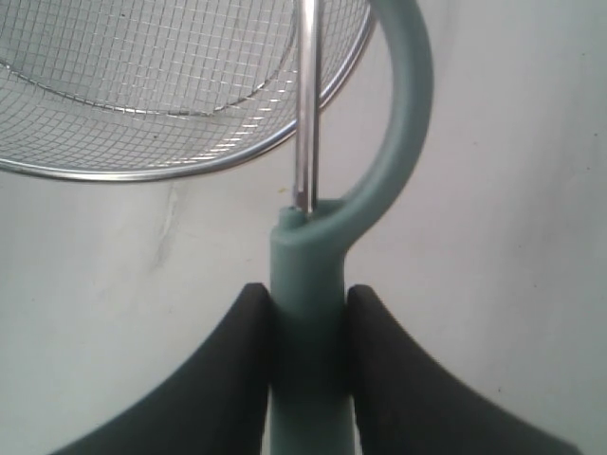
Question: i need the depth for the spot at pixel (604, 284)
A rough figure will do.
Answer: Around 24 cm.

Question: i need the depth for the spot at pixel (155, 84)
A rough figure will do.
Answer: Around 28 cm.

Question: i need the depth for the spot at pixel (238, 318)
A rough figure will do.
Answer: Around 10 cm.

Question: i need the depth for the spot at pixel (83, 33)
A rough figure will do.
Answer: Around 28 cm.

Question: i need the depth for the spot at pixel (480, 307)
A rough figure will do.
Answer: Around 25 cm.

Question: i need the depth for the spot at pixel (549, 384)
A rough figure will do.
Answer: Around 24 cm.

